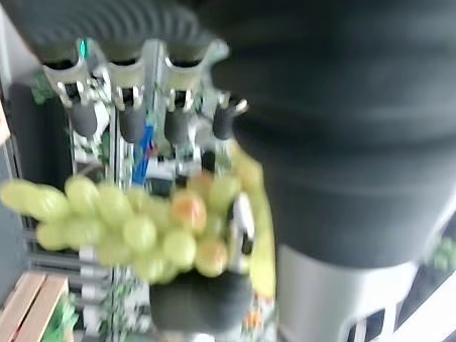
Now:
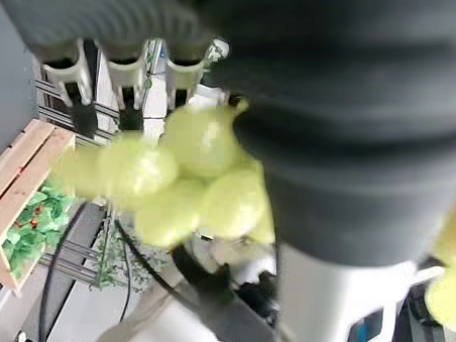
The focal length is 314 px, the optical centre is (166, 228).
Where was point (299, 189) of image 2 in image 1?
on the gripper
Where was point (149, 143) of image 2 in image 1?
moved
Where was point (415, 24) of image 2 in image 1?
on the gripper
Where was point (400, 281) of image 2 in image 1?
on the gripper
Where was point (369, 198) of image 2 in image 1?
on the gripper
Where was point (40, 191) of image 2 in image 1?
out of view
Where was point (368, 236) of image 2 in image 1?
on the gripper
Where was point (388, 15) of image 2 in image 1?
on the gripper
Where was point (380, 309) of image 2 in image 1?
on the gripper
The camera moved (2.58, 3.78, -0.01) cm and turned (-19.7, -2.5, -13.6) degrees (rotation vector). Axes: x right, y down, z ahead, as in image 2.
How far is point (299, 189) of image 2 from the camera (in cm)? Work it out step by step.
In image 1: it moves with the camera, so can't triangulate
Depth ~ 6.1 cm
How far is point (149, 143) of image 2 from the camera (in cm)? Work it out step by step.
In image 1: it moved, so can't triangulate
Depth ~ 10.6 cm
